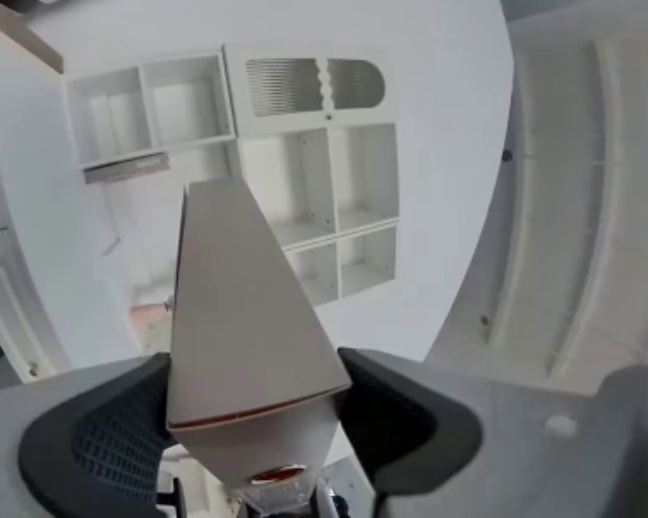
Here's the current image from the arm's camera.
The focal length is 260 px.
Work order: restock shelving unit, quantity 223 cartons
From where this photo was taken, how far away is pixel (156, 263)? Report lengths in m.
0.878
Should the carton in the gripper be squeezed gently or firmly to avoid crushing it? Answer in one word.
Gently
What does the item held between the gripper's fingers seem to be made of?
It seems to be made of cardboard.
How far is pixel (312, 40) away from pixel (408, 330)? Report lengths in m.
1.780
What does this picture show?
A gripper with black-tipped fingers holds a long box in a room with white shelves and cabinets.
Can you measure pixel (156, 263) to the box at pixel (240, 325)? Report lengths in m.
0.996
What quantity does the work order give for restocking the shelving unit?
The work order gives a quantity of 223 cartons.
